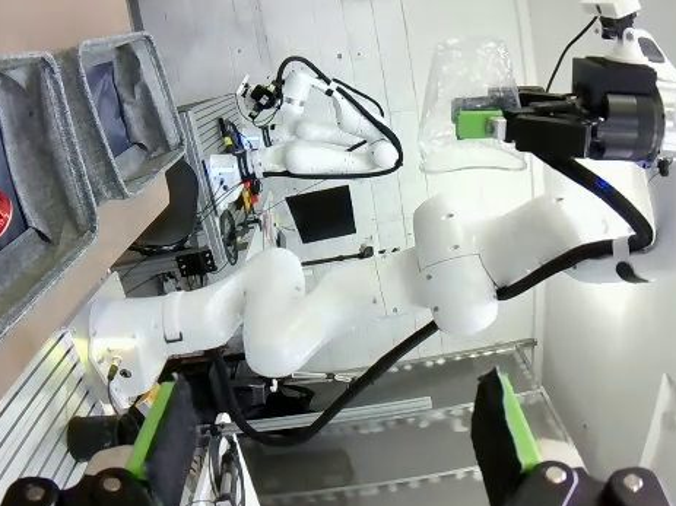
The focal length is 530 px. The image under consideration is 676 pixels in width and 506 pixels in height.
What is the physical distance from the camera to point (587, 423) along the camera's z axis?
131.06 inches

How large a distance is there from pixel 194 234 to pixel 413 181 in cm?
211.0

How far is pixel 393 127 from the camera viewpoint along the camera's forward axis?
364.7cm

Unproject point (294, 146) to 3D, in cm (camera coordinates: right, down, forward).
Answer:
(-17.0, -42.0, 205.0)

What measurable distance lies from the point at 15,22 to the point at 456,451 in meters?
3.507

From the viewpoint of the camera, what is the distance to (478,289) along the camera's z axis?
76.2 cm

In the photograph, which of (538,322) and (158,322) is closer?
(158,322)

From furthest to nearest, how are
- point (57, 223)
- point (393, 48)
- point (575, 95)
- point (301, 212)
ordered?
1. point (393, 48)
2. point (301, 212)
3. point (57, 223)
4. point (575, 95)

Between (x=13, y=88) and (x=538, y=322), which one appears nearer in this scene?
(x=13, y=88)

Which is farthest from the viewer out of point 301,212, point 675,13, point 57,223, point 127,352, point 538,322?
point 538,322

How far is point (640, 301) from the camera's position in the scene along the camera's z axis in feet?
8.183

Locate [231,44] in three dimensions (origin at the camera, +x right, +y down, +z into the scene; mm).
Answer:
(-718, -1436, 3382)

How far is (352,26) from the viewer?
3.373m

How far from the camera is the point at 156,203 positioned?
3.230 feet

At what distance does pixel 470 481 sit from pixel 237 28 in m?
3.392

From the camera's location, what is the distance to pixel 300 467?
11.693ft

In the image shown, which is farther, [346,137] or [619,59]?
[346,137]

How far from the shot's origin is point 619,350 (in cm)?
278.7

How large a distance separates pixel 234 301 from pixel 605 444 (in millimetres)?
3131

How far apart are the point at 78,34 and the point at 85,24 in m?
0.036

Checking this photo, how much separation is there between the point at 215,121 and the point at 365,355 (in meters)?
2.692

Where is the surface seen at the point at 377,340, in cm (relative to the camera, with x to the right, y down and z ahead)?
(32.8, 71.8, 429.3)

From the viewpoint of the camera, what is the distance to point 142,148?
879 mm
